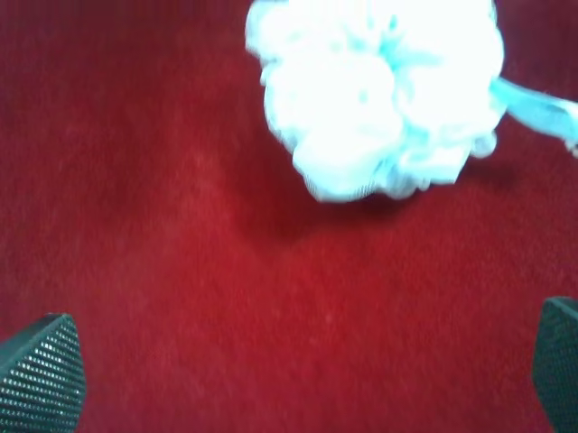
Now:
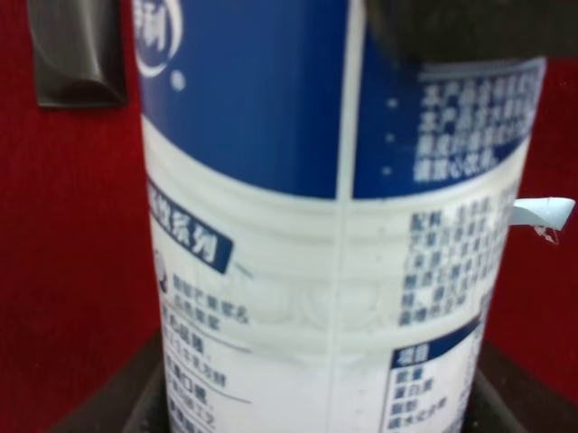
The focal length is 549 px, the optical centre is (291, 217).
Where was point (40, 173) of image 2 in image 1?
out of view
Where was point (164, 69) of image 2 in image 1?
out of view
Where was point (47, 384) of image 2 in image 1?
[68, 187]
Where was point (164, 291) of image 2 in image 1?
moved
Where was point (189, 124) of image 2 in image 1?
out of view
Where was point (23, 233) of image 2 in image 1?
[77, 43]
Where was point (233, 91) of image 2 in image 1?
out of view
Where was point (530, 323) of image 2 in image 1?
[531, 239]
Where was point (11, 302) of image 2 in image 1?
[51, 104]
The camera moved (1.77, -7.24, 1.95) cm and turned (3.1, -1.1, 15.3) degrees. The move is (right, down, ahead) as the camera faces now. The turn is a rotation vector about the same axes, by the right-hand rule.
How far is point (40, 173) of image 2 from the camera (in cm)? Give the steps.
Same point in image 1: out of view, so can't triangulate
Estimated depth ~ 40.5 cm
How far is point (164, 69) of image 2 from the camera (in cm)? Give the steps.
Same point in image 1: out of view, so can't triangulate
Estimated depth ~ 6.1 cm
